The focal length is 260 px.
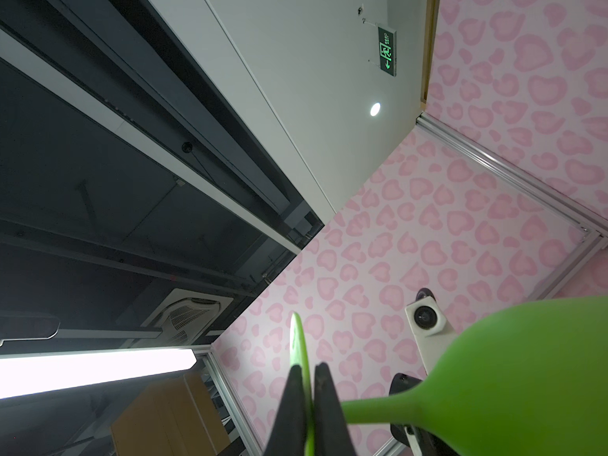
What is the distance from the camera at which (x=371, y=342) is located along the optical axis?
2.487 feet

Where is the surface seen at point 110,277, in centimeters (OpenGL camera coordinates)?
(-177.3, -42.2, -242.0)

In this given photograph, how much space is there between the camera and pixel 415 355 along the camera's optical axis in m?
0.711

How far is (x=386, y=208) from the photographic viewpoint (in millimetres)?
862

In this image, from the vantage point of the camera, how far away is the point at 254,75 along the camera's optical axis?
1.646m

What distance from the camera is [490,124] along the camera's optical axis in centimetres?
70.4

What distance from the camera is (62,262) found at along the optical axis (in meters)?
2.102

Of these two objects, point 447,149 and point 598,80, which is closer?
point 598,80

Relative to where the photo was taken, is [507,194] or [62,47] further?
[62,47]

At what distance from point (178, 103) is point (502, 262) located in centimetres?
208.7

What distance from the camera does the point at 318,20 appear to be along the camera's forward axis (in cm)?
168.2

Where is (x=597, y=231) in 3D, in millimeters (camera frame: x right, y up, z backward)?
(712, -7, -630)

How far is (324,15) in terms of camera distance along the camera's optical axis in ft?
5.514

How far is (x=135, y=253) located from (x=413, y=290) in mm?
2299

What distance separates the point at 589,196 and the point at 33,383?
1.194 meters

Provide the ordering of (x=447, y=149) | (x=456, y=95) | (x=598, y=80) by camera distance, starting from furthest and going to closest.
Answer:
(x=447, y=149)
(x=456, y=95)
(x=598, y=80)

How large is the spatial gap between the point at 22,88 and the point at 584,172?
2661 millimetres
